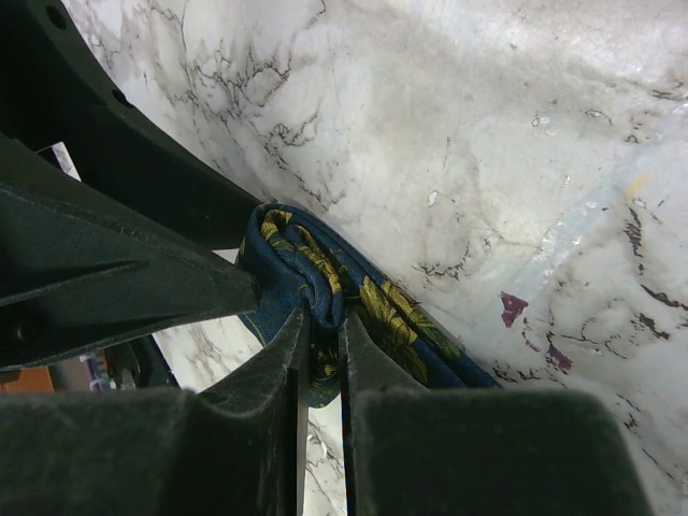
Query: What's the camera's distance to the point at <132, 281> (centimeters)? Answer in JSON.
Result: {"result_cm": 12.8}
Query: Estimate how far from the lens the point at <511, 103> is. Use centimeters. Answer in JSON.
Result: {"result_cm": 10.6}
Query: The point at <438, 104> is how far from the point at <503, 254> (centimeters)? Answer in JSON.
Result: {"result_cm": 4.7}
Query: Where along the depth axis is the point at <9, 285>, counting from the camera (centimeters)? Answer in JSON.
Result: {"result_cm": 11.9}
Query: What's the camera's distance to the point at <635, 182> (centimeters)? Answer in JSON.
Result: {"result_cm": 9.0}
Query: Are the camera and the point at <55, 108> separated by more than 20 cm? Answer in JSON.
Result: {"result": false}
